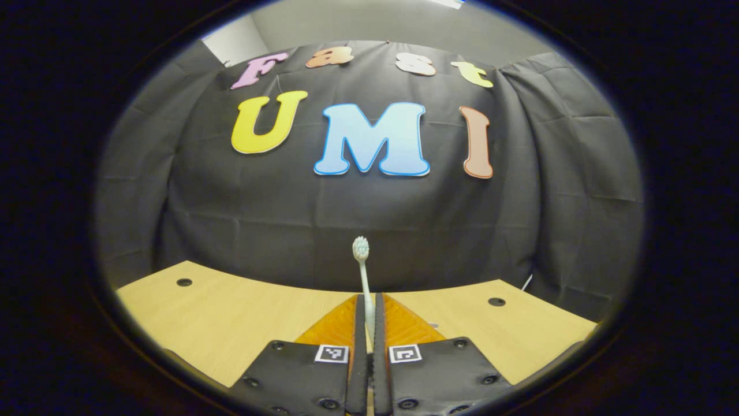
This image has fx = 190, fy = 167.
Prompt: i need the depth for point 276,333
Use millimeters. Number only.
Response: 259

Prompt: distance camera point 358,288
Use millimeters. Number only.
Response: 598

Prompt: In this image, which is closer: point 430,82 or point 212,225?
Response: point 212,225

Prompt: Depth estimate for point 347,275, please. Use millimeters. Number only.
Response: 597

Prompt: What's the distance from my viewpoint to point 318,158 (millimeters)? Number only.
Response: 625

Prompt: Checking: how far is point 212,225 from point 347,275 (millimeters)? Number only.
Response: 613

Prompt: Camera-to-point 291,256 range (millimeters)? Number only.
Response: 583

